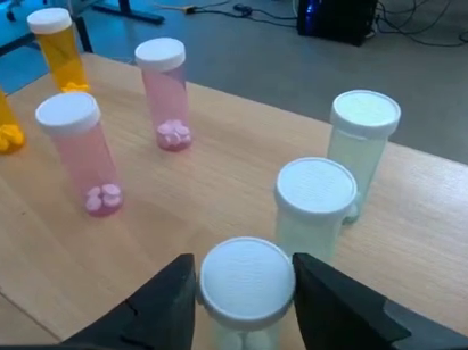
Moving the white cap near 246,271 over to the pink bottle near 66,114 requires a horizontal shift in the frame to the left.
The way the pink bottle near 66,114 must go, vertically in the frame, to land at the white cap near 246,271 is down.
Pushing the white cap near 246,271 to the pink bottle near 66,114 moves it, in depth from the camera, farther
